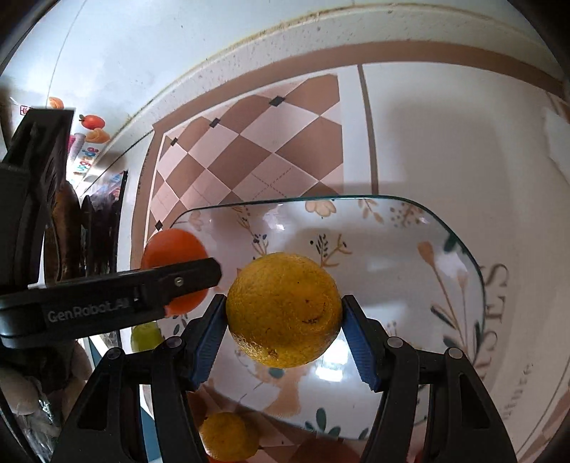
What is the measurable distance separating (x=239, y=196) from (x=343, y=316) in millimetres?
135

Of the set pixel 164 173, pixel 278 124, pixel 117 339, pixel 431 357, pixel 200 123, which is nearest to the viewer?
pixel 431 357

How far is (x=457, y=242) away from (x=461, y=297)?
0.101 ft

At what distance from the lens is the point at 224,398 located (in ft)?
0.603

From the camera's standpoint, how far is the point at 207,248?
188 millimetres

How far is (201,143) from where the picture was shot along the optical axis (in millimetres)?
225

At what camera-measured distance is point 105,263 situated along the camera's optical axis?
0.350 m

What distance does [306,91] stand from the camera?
0.166m

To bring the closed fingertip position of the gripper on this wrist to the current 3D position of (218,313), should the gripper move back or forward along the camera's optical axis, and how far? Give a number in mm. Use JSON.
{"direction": "back", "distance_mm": 34}

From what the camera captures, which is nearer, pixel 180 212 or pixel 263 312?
pixel 263 312

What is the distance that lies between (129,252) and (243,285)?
308 mm

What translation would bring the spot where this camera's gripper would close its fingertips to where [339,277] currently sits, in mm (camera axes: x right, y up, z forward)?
(35, 14, 7)

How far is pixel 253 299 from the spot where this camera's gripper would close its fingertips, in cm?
4.2

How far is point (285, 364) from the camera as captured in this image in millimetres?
91

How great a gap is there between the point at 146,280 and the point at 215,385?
0.139m

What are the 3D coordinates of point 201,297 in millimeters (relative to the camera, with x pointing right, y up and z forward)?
(-55, -37, 137)

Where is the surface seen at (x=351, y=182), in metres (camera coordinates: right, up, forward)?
(0.047, 0.041, 0.144)

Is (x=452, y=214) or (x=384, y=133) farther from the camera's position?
(x=384, y=133)

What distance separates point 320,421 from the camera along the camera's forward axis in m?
0.114

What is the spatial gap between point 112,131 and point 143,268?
0.383 meters

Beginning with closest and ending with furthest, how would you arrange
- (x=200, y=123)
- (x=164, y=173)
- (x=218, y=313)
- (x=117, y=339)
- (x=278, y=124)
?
1. (x=218, y=313)
2. (x=278, y=124)
3. (x=200, y=123)
4. (x=164, y=173)
5. (x=117, y=339)

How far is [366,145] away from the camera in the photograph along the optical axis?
0.140 metres

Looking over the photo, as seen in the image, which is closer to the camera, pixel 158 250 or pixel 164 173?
pixel 158 250

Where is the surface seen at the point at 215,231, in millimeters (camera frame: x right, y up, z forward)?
(-57, 9, 179)

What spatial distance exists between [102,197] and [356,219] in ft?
1.895

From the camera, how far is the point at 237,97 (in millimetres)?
206

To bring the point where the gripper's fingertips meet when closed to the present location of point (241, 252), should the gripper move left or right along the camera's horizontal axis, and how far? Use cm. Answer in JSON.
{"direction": "left", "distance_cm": 3.4}
